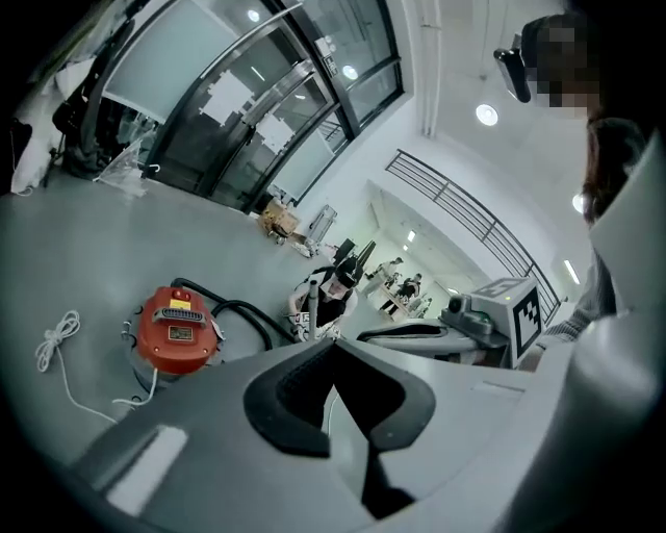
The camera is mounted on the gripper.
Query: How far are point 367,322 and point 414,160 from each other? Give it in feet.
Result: 14.2
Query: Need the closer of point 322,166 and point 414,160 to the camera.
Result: point 322,166
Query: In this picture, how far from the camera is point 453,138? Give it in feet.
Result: 10.3
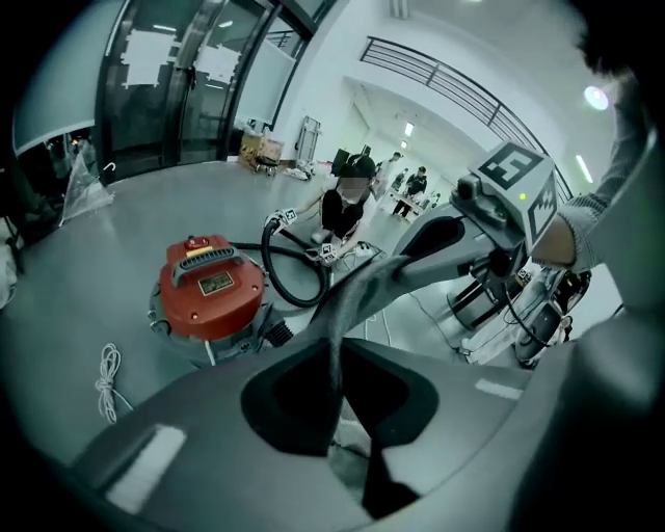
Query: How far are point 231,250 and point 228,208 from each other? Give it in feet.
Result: 3.9
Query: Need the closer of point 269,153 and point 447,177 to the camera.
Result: point 269,153
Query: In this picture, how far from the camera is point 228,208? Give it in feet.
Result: 3.8
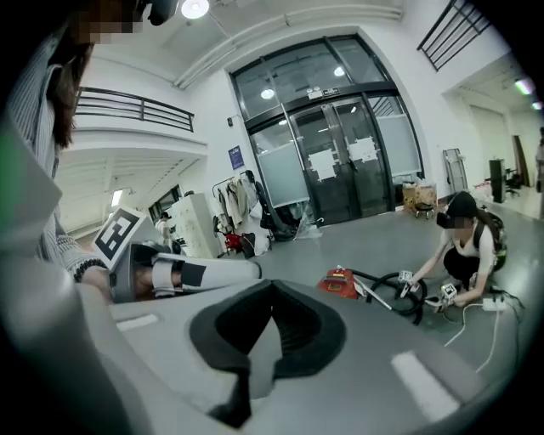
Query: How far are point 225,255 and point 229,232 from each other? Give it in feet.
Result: 1.8
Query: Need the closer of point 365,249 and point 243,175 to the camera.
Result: point 365,249
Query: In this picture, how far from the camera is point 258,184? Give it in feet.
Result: 7.9
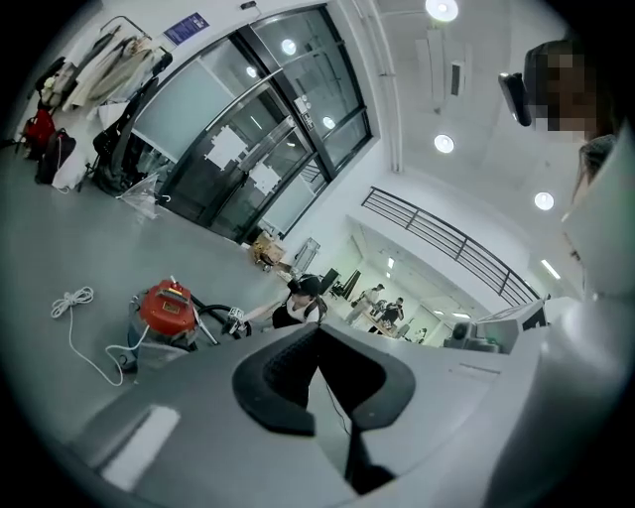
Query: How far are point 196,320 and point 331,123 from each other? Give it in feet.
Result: 13.3
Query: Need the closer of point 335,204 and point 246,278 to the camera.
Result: point 246,278
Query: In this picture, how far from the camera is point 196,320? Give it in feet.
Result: 1.7
